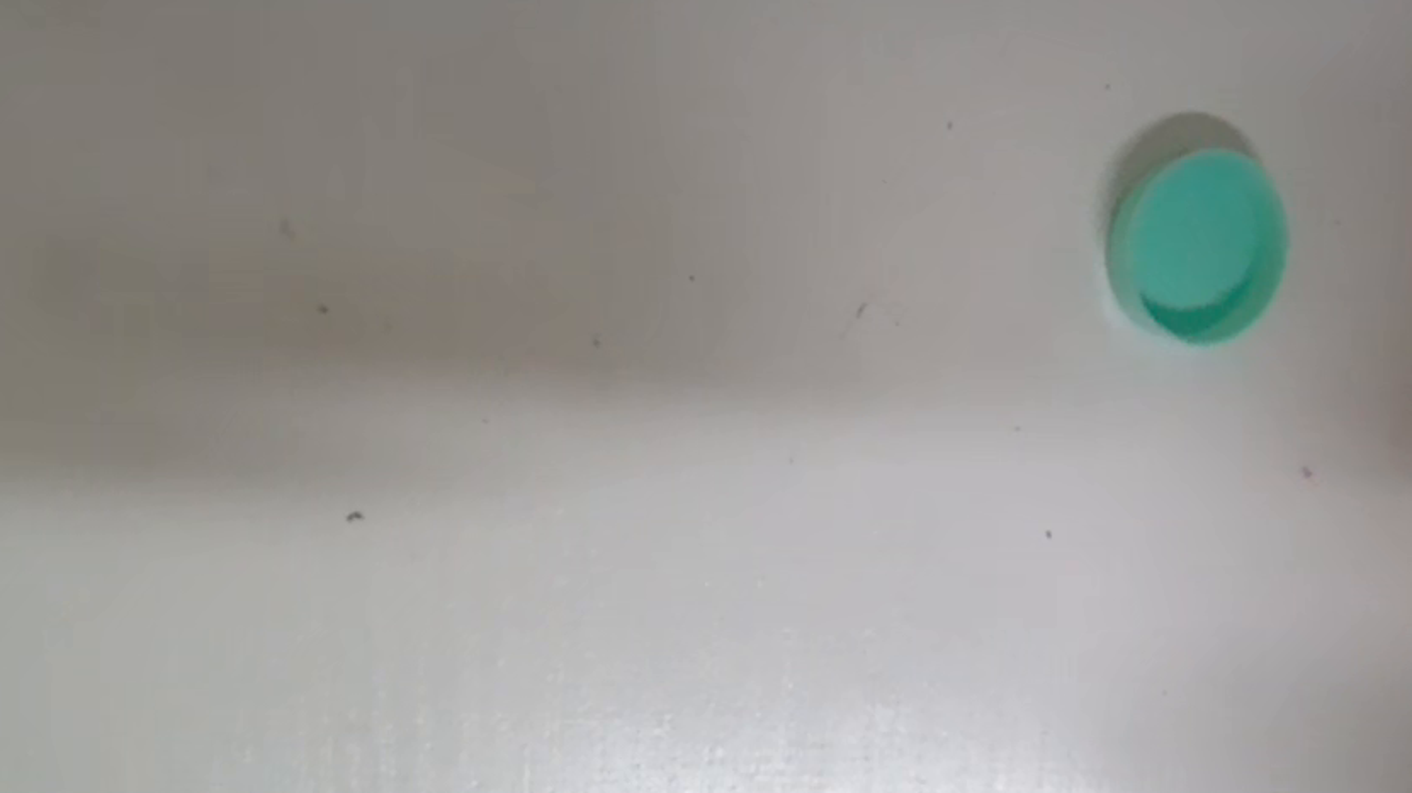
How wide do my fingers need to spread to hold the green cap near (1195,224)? 2.8 centimetres.
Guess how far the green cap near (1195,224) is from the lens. 17.2 centimetres.
